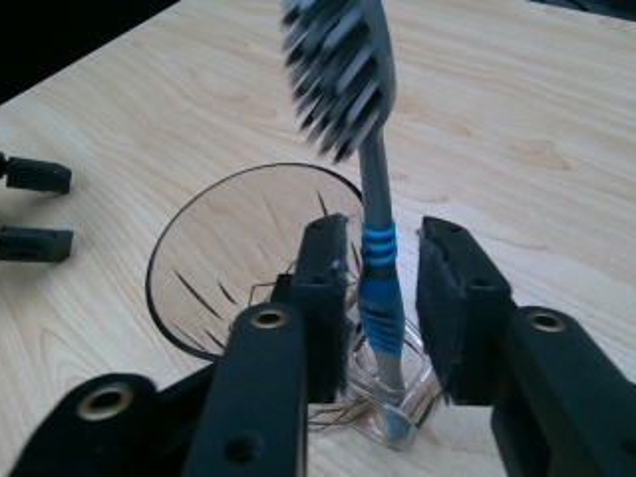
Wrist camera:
Going straight from point (x=470, y=183) to the toothbrush at (x=376, y=247) covers 202 millimeters.
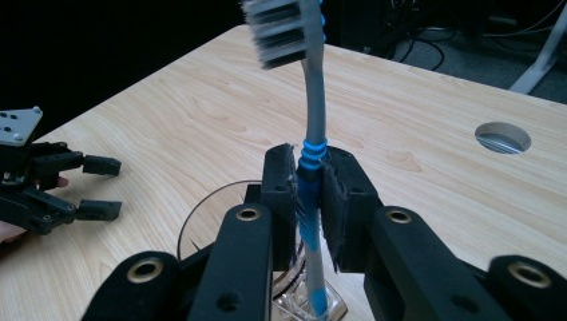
Going straight from point (x=368, y=130) to point (x=445, y=50) covers 1501 millimeters.
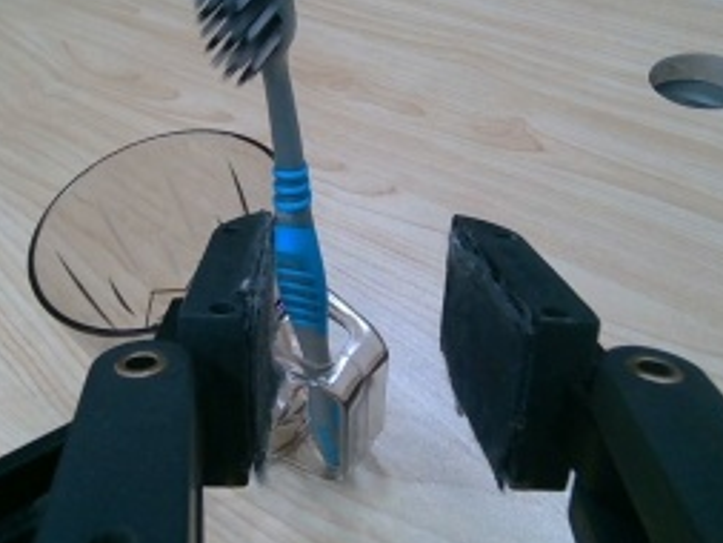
Going straight from the toothbrush at (x=287, y=144) to point (x=630, y=167) covers 227 millimeters.
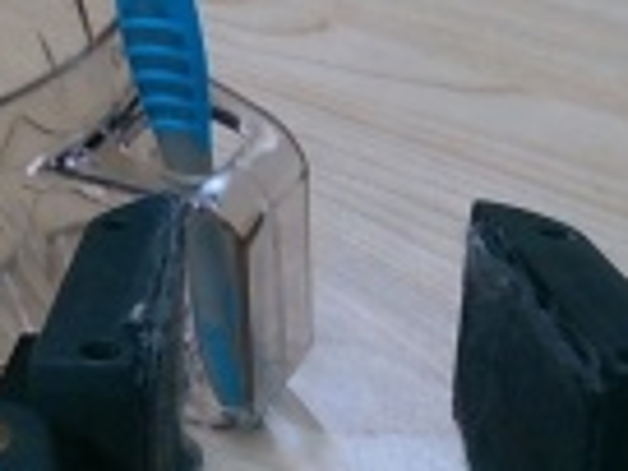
Going straight from point (x=103, y=390) to point (x=293, y=90) covers 227 millimeters.
